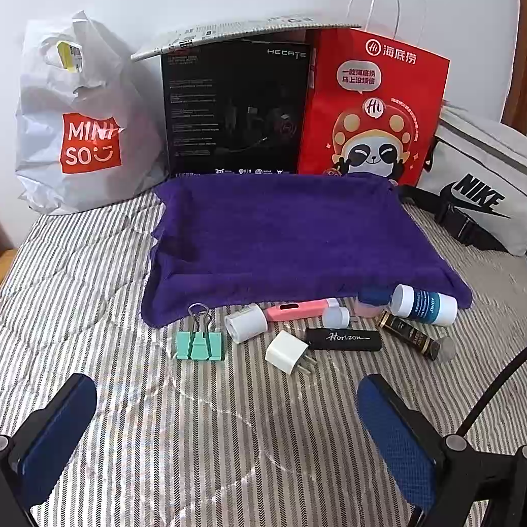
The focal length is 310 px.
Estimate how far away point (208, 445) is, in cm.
22.7
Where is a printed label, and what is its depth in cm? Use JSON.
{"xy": [90, 146], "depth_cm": 34.6}
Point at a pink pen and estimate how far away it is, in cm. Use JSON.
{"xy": [301, 309], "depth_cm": 30.2}
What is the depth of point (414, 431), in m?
0.070
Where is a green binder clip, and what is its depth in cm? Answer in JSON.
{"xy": [200, 343], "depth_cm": 27.8}
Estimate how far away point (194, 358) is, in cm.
27.9
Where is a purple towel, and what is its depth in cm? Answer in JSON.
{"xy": [236, 238], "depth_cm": 38.7}
